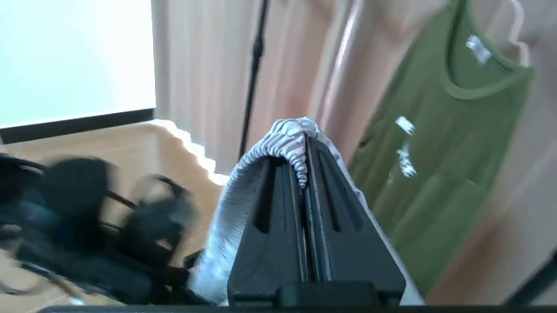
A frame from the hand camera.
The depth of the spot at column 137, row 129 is 70.4 in.
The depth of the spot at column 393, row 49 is 25.4 in.
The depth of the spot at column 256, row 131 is 43.6 in.
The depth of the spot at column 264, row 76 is 37.7 in.
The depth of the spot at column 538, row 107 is 19.7 in.
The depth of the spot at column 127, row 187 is 54.1 in.
